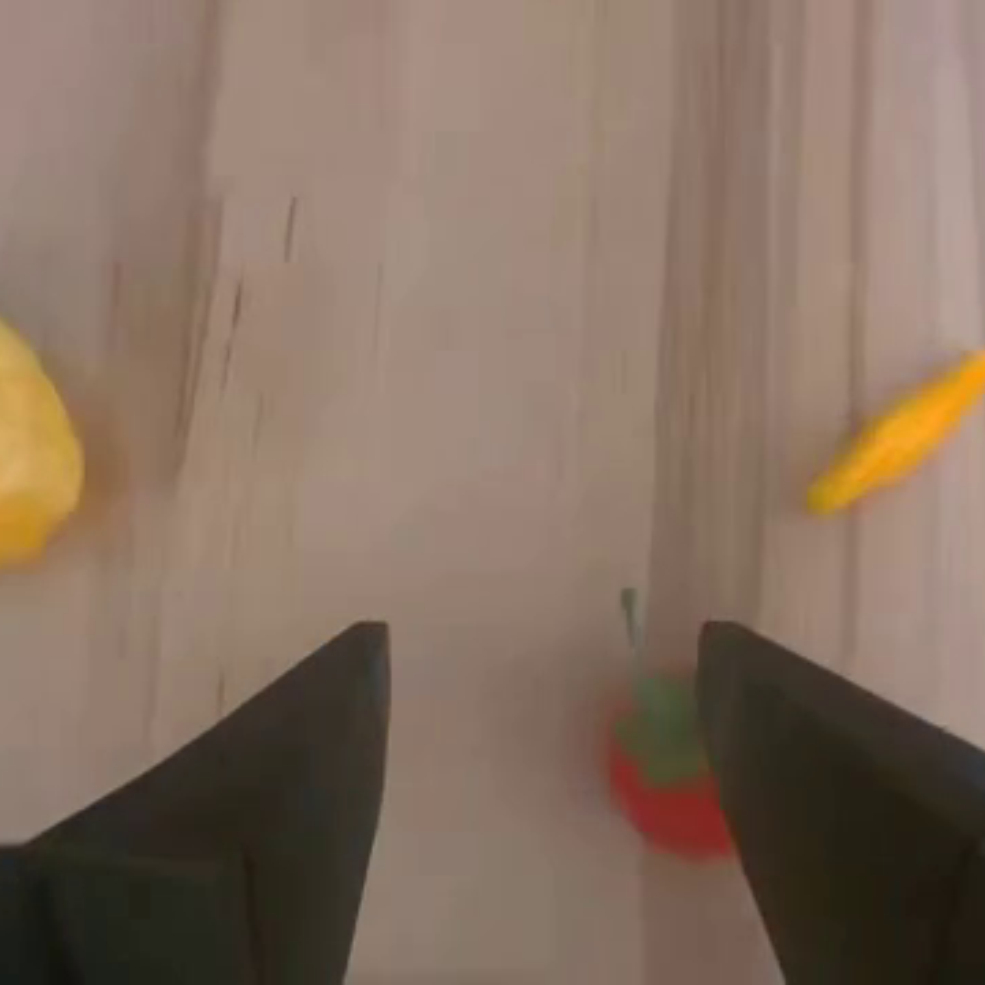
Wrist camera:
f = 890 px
With respect to the gripper, is the yellow pepper at column 896, row 447 located on the left or on the right?
(A) right
(B) left

(A)

Approach-axis distance from fingertips to the yellow pepper at column 896, row 447, please.
(A) 0.06 m
(B) 0.17 m
(C) 0.10 m
(D) 0.04 m

(C)

